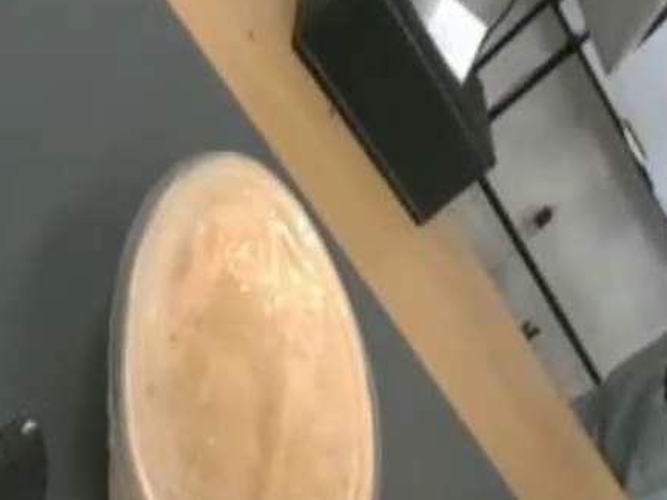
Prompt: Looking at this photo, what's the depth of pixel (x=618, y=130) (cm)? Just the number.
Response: 282.4

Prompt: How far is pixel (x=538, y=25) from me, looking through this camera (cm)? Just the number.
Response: 259.1

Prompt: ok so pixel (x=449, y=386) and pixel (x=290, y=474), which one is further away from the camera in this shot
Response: pixel (x=449, y=386)

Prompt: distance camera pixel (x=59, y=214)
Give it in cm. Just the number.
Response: 34.8

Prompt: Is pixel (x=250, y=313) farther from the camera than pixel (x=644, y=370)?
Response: no

